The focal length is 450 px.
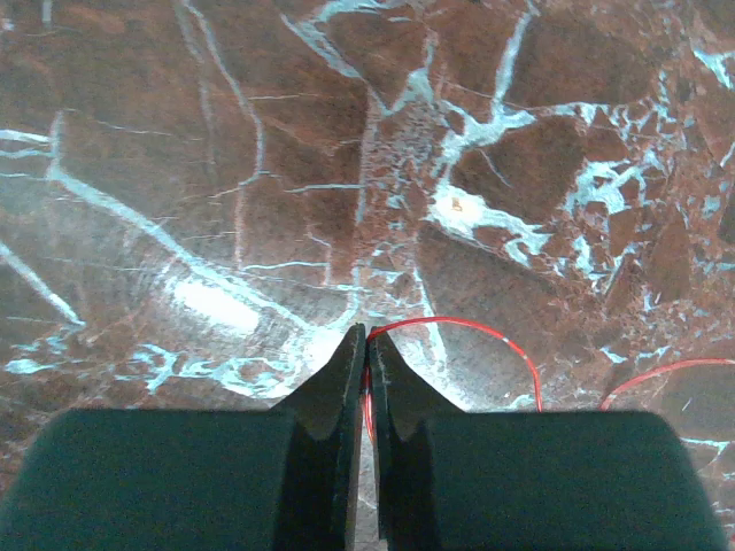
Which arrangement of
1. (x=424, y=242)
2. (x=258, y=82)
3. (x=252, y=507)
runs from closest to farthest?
1. (x=252, y=507)
2. (x=258, y=82)
3. (x=424, y=242)

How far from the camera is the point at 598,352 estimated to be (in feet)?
0.662

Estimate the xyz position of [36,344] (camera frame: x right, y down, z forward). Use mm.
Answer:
(-134, 27, 179)

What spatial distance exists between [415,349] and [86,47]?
16.0 centimetres

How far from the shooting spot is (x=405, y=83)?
15.3 centimetres

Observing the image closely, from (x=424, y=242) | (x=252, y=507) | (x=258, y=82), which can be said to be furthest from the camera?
(x=424, y=242)

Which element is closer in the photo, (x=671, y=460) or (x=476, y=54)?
(x=671, y=460)

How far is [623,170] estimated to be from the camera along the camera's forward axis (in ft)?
0.558

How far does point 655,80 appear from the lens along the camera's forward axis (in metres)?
0.159

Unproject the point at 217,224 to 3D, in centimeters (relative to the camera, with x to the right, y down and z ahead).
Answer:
(-5.6, -2.0, 16.6)

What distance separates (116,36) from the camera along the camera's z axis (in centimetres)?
14.1

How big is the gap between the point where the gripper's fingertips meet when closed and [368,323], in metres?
0.038

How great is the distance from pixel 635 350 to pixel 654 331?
0.012 m

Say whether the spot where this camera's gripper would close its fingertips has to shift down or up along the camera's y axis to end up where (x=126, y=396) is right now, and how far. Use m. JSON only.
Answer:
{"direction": "down", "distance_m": 0.034}

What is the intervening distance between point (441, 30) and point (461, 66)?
0.013m

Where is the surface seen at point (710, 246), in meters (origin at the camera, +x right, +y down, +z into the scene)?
(0.143, -0.013, 0.186)

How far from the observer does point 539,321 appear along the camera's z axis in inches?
7.61

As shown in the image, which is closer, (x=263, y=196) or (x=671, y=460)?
(x=671, y=460)

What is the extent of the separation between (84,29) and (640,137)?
19.4 cm

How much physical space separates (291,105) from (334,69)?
1.9 cm

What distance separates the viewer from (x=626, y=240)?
182 mm

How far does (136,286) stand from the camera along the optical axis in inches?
6.82

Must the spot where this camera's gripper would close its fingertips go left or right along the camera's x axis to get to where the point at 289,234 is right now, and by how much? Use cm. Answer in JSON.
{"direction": "left", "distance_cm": 2.4}

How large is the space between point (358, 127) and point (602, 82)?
0.288 ft

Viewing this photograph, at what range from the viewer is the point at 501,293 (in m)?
0.186

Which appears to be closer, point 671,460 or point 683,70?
point 671,460

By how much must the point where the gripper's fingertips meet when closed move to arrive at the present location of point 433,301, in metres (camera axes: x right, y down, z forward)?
(0.033, -0.008, 0.036)
